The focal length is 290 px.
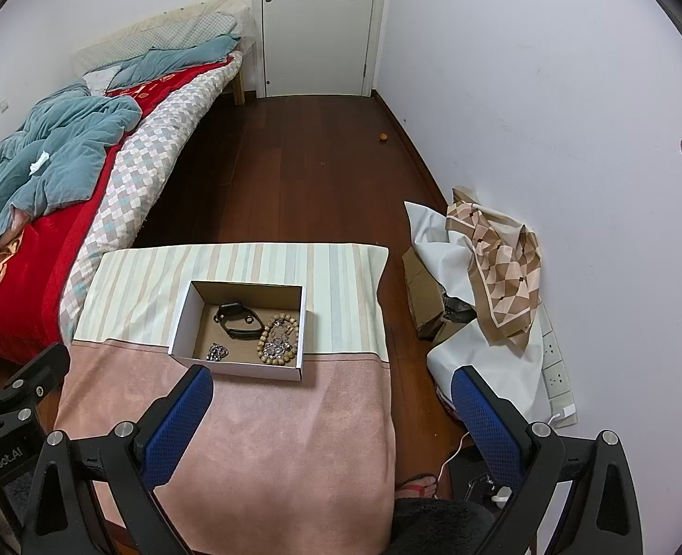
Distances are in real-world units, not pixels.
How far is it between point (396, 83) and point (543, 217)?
4.811 feet

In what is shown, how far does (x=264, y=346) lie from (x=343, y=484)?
0.773 ft

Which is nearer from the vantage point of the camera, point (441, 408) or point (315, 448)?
point (315, 448)

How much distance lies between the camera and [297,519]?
0.279 meters

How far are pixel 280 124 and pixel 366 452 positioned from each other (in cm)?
188.6

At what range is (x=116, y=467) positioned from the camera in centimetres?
4.4

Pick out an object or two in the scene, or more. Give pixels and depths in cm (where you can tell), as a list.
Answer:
- brown patterned cloth [504,267]: 70.1 cm
- white door [317,29]
- floor [287,169]: 139.2 cm

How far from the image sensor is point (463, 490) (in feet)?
2.047

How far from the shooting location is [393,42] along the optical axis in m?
1.440

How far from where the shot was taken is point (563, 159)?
52.3 centimetres

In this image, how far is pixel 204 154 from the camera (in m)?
1.453

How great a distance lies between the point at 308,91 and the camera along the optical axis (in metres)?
1.992

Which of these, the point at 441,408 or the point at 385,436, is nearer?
the point at 385,436

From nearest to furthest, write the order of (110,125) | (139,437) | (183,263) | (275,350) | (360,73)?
(139,437), (275,350), (183,263), (110,125), (360,73)

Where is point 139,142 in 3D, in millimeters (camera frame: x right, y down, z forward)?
(-639, -441, 680)

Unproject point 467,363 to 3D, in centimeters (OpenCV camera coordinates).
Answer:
(36.1, 23.9, 73.3)

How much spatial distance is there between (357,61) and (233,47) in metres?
0.968

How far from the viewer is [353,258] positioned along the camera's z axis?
0.528 meters
